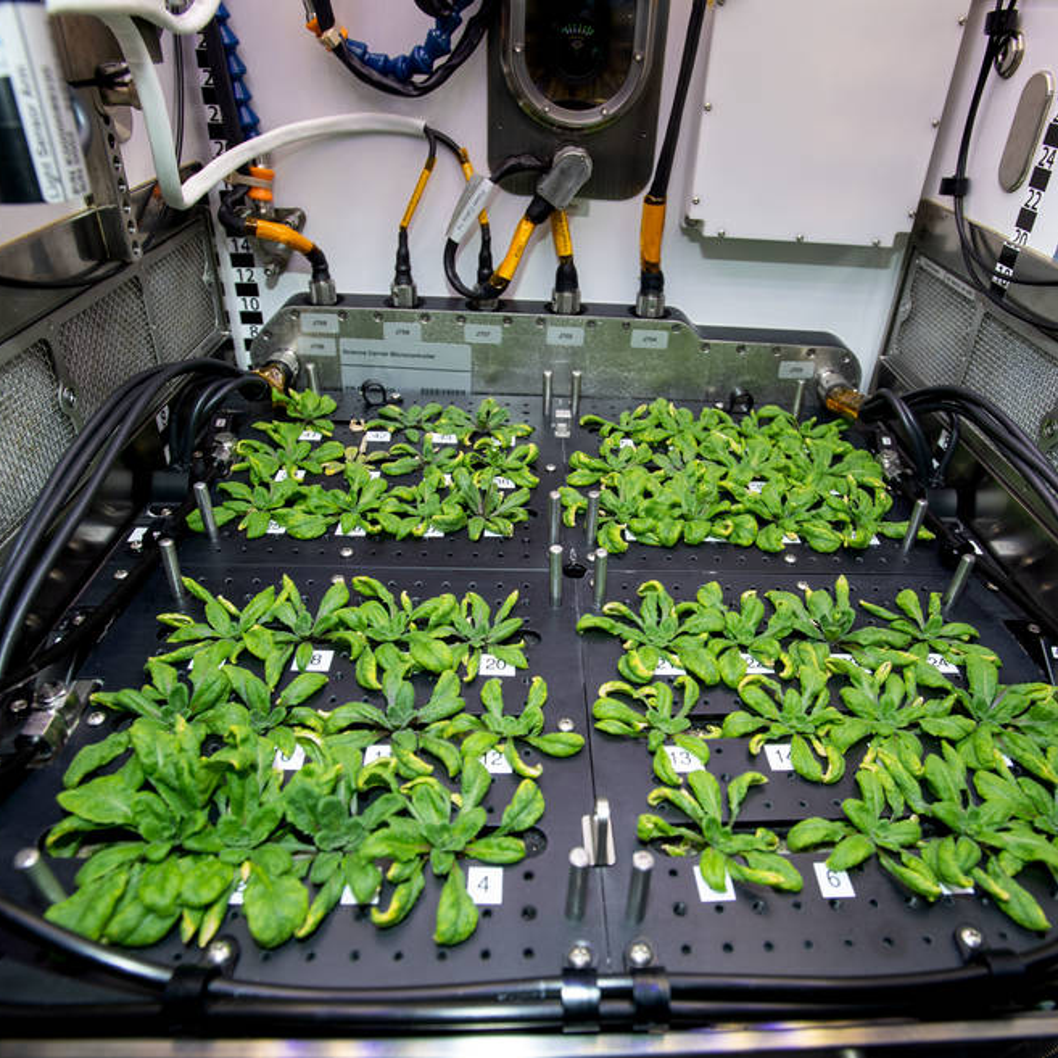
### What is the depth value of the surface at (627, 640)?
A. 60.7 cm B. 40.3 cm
B.

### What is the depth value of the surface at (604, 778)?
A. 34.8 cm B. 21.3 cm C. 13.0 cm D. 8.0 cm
A.

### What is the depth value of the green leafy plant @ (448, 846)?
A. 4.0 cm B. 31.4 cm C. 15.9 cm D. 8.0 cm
B.

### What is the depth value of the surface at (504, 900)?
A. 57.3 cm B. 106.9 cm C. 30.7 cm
C.

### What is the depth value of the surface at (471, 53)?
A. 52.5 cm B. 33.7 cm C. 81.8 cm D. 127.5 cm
A.

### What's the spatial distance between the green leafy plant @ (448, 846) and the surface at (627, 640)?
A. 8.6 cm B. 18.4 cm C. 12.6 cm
C.

